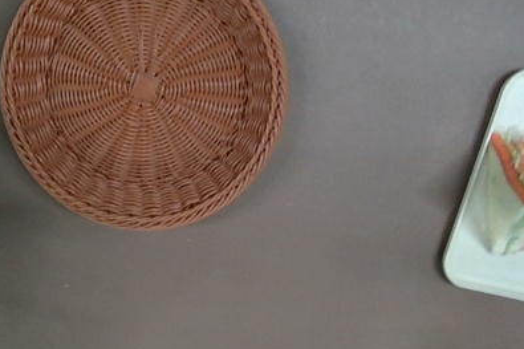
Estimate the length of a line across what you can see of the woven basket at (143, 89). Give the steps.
Physical size ~ 29.1 cm
Edge pixels: (0, 84), (285, 84)
Size in pixels = 285 - 0 = 285 px
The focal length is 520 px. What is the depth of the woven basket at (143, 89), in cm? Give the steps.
Distance = focal length * physical size / size in pixels = 520 * 29.1 / 285 = 53.1 cm
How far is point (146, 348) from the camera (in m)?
0.64
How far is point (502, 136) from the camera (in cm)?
57.7
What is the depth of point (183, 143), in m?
0.57
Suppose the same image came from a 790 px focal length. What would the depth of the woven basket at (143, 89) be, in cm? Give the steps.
Distance = focal length * physical size / size in pixels = 790 * 29.1 / 285 = 80.7 cm
